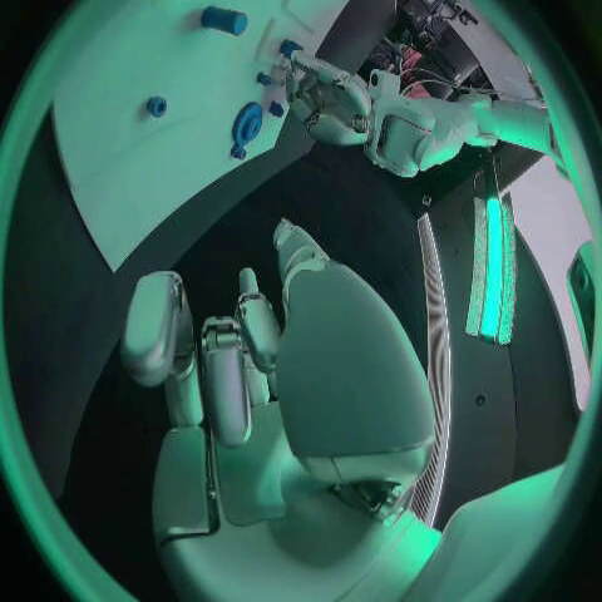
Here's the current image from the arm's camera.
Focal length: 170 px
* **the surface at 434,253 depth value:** 1695 millimeters.
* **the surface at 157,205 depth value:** 158 millimeters.
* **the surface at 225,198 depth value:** 332 millimeters.
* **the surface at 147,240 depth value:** 178 millimeters.
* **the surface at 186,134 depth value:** 132 millimeters.
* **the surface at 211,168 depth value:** 215 millimeters.
